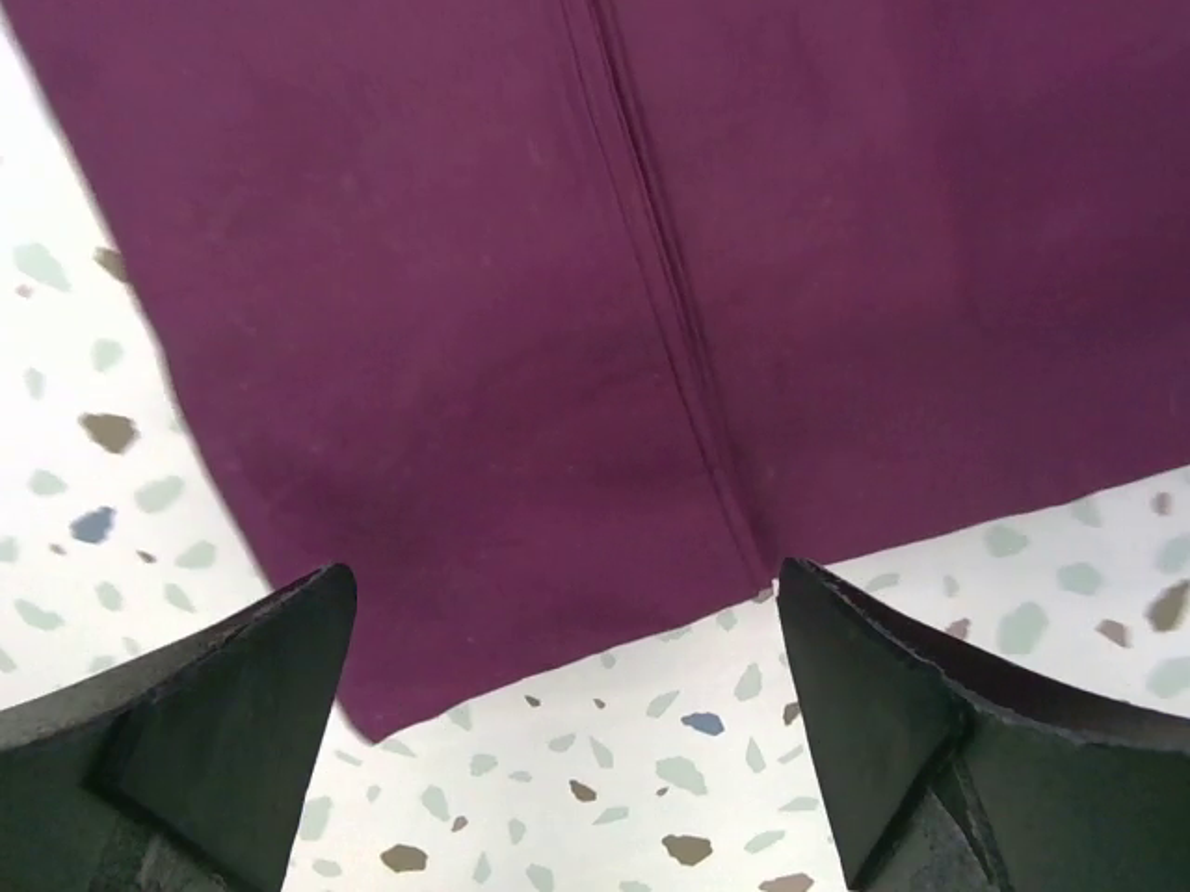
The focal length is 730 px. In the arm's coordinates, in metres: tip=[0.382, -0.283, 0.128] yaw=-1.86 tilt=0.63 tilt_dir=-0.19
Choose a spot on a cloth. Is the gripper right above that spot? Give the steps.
Cloth: at (564, 311)
Going straight down, the gripper lands at: (598, 463)
Offset right in the image ≈ -0.011 m
Offset up in the image ≈ 0.050 m
Image right, in the arm's axes = (cos(yaw), sin(yaw)) = (cos(-1.86), sin(-1.86)) = (-0.285, -0.958)
Image up, in the arm's axes = (-sin(yaw), cos(yaw)) = (0.958, -0.285)
Move = offset right × image right + offset up × image up = -0.011 × (-0.285, -0.958) + 0.050 × (0.958, -0.285) = (0.051, -0.004) m
Target = tip + move = (0.382, -0.283) + (0.051, -0.004) = (0.433, -0.287) m
Distance to move = √(0.051² + (-0.004)²) = 0.051 m
Lined up (within 0.02 m)? 0.051 ≥ 0.02, so no
